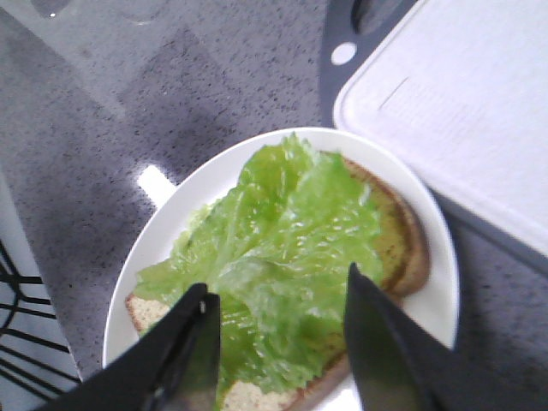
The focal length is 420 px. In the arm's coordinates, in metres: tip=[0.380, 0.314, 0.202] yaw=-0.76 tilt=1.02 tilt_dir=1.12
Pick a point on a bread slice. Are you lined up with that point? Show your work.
Bread slice: at (402, 248)
Where the gripper would land, going straight down: (371, 367)
Gap right in the picture: about 0.026 m
Gap up in the picture: about 0.038 m
Picture right, in the arm's axes = (cos(yaw), sin(yaw)) = (cos(-0.76), sin(-0.76)) = (0.725, -0.689)
Picture up, in the arm's axes = (-sin(yaw), cos(yaw)) = (0.689, 0.725)
Move = gap right * picture right + gap up * picture up = 0.026 * (0.725, -0.689) + 0.038 * (0.689, 0.725) = (0.045, 0.010) m
Target = tip + move = (0.380, 0.314) + (0.045, 0.010) = (0.425, 0.324) m
Length of the move = sqrt(0.045^2 + 0.010^2) = 0.046 m
Lined up (within 0.02 m)? 0.046 >= 0.02, so no
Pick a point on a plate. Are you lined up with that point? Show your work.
Plate: at (432, 307)
Where the gripper would land, going straight down: (371, 367)
Gap right in the picture: about 0.030 m
Gap up in the picture: about 0.018 m
Picture right, in the arm's axes = (cos(yaw), sin(yaw)) = (cos(-0.76), sin(-0.76)) = (0.725, -0.689)
Picture up, in the arm's axes = (-sin(yaw), cos(yaw)) = (0.689, 0.725)
Move = gap right * picture right + gap up * picture up = 0.030 * (0.725, -0.689) + 0.018 * (0.689, 0.725) = (0.034, -0.008) m
Target = tip + move = (0.380, 0.314) + (0.034, -0.008) = (0.414, 0.306) m
Length of the move = sqrt(0.034^2 + (-0.008)^2) = 0.035 m
Lined up (within 0.02 m)? 0.035 >= 0.02, so no
